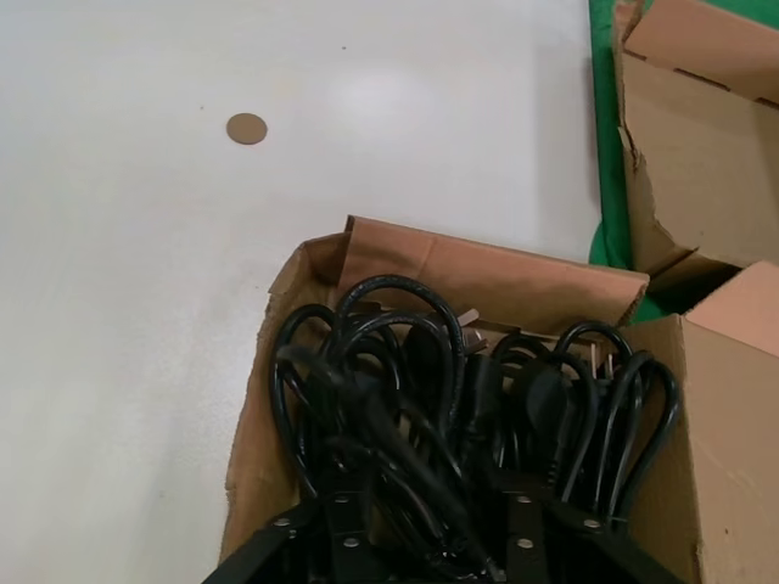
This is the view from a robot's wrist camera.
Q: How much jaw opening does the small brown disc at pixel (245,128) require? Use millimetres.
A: Best guess: 27 millimetres.
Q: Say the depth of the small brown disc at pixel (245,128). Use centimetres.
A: 31.8 centimetres from the camera.
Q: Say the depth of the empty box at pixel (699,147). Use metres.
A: Maybe 0.398 metres.
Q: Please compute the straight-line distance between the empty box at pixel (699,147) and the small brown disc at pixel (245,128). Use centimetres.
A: About 36.6 centimetres apart.
